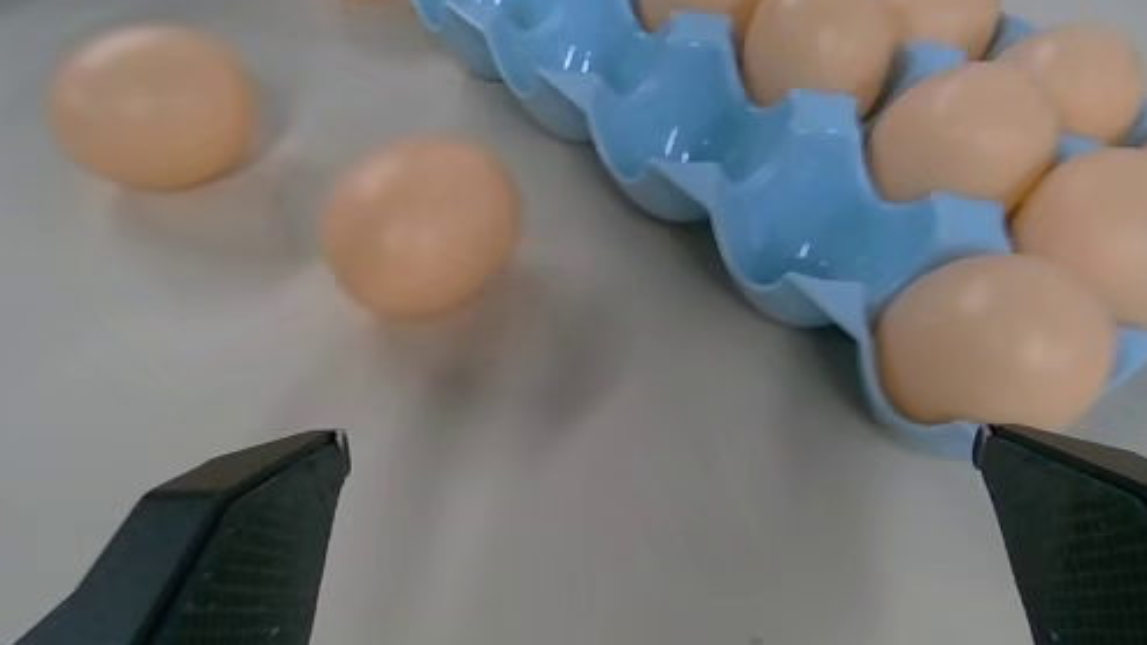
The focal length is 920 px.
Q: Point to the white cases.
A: I don't see any white cases in this image.
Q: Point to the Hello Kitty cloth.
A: I can't answer that: there isn't a Hello Kitty cloth in the photo.
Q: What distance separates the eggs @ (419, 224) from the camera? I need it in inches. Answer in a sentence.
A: I'd say 8.0 in.
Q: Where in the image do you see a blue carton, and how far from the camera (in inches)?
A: (785, 213), 9.0 in
